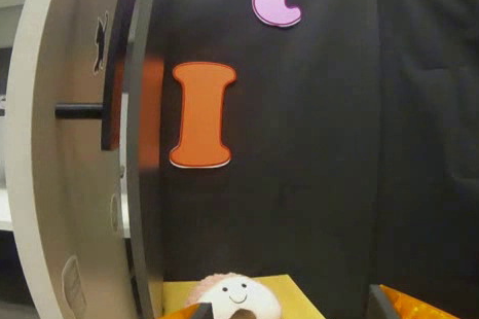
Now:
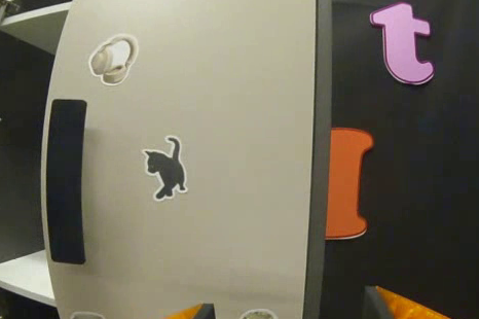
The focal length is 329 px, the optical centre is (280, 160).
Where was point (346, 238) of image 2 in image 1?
[206, 167]
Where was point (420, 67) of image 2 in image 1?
[288, 11]
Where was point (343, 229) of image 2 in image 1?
[203, 159]
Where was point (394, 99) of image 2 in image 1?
[260, 39]
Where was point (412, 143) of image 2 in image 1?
[273, 80]
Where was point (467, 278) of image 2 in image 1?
[336, 213]
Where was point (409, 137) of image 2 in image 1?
[270, 74]
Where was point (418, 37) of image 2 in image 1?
out of view
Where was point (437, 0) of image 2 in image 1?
out of view
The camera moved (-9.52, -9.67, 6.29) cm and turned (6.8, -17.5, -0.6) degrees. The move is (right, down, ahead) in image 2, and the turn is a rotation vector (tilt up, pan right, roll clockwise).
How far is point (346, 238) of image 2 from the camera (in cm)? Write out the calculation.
Same point in image 1: (206, 167)
Lens distortion: too large to triangulate
Depth: about 79.3 cm
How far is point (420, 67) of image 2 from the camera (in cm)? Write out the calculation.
Same point in image 1: (288, 11)
Lens distortion: too large to triangulate
Depth: about 85.6 cm
